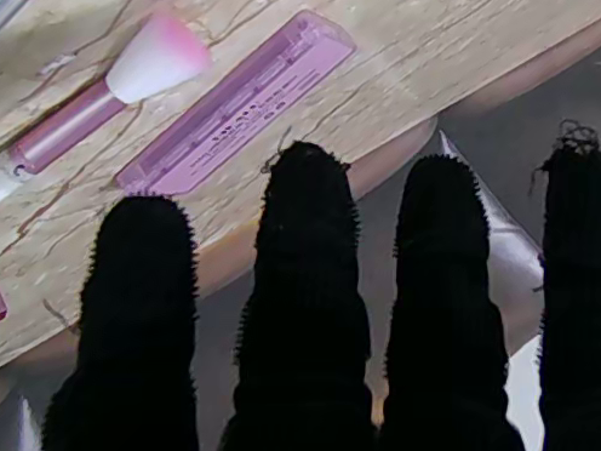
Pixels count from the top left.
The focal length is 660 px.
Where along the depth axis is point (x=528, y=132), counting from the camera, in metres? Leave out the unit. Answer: 0.650
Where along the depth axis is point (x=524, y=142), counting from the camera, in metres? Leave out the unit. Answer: 0.643
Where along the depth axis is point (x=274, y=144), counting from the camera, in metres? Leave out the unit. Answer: 0.413
